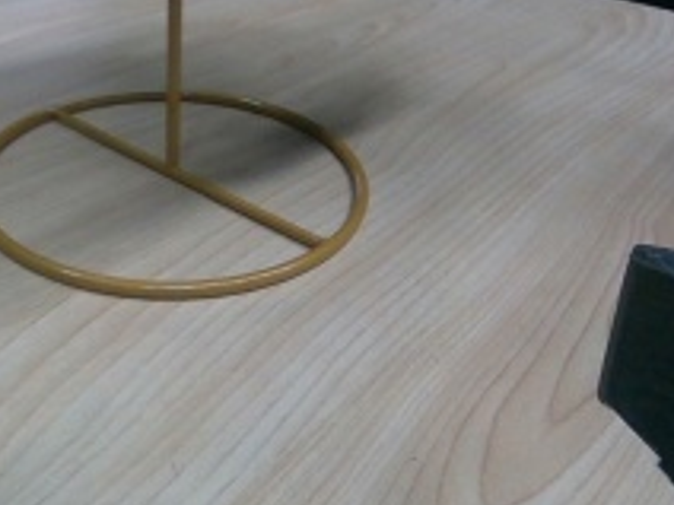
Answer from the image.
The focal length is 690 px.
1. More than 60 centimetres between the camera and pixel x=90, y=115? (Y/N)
N
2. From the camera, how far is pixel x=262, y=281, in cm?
22.8 centimetres
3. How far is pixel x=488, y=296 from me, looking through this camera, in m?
0.245 metres
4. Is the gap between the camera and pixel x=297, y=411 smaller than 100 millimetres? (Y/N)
N
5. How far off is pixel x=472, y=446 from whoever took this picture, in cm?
19.0 centimetres
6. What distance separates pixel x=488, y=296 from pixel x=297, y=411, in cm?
8.7 centimetres
